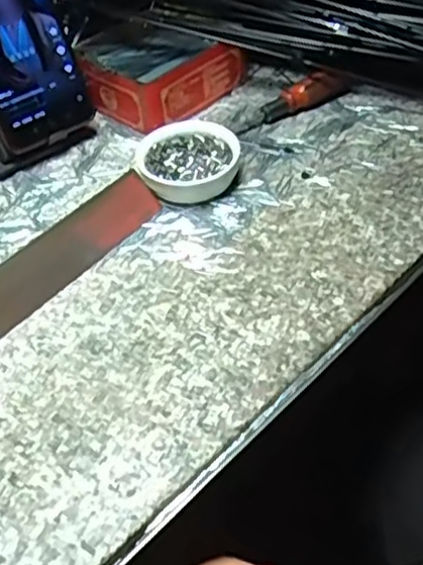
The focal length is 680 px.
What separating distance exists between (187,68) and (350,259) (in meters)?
0.213

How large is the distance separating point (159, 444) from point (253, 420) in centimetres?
5.0

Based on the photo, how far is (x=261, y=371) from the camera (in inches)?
14.62

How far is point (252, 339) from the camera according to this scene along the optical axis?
38.8 cm

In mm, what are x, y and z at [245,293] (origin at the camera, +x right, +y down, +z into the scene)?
(21, 7, 414)

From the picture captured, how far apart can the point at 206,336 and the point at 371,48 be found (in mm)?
277

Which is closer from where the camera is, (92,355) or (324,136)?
(92,355)

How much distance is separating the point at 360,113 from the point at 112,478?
357 millimetres

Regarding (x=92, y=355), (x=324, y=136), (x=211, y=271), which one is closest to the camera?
(x=92, y=355)

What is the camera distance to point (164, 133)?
499mm

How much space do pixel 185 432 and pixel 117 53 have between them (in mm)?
364

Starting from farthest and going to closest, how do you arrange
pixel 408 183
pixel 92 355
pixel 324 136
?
pixel 324 136 → pixel 408 183 → pixel 92 355

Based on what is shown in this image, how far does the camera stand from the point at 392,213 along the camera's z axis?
45.5 centimetres

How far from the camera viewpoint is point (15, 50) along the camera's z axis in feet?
1.629

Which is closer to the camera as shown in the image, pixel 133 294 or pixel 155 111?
pixel 133 294

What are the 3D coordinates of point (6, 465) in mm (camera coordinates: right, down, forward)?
(-103, 91, 343)

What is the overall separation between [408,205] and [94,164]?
0.782ft

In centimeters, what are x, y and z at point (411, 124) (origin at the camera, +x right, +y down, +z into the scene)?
(15.6, -12.3, 52.5)

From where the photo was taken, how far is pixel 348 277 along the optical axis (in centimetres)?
41.8

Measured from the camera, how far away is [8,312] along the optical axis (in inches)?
15.99

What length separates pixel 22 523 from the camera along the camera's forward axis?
0.322 meters

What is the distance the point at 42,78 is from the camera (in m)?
0.509

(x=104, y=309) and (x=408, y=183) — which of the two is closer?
(x=104, y=309)
